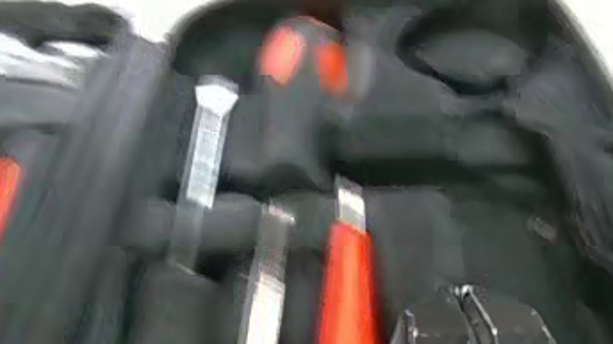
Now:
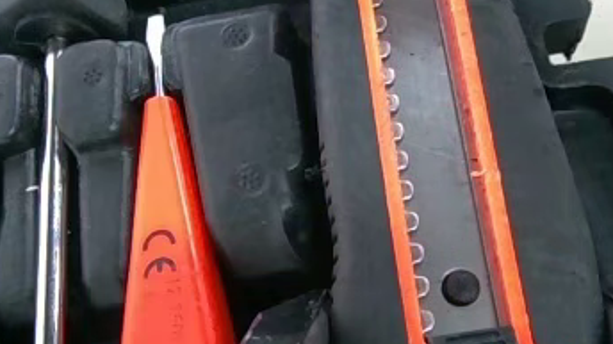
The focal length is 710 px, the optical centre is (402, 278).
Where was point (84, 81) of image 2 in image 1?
[303, 217]
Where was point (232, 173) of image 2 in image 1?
[405, 280]
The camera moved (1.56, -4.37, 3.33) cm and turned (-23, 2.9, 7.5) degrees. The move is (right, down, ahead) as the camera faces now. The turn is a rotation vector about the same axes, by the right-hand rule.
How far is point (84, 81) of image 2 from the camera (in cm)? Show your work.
Same point in image 1: (303, 217)
Lens distortion: small
Corrected for the turn = (303, 217) rotated by (23, -2.9, -7.5) degrees = (222, -80)
Parallax in y = -80 - 81 = -161 px
Pixels from centre = -80 - 278 = -358 px
Depth = (focal length * move down - pixels from centre * move ahead) / parallax = (710 * (-4.37) - (-358) * 3.33) / (-161) = (-3102.7 - (-1192.14)) / (-161) = -1910.56 / (-161) = 11.9 cm
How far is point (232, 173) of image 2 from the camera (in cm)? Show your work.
Same point in image 1: (405, 280)
Lens distortion: small
Corrected for the turn = (405, 280) rotated by (23, -2.9, -7.5) degrees = (348, -18)
Parallax in y = -18 - 173 = -191 px
Pixels from centre = -18 - 278 = -296 px
Depth = (focal length * move down - pixels from centre * move ahead) / parallax = (710 * (-4.37) - (-296) * 3.33) / (-191) = (-3102.7 - (-985.68)) / (-191) = -2117.02 / (-191) = 11.1 cm
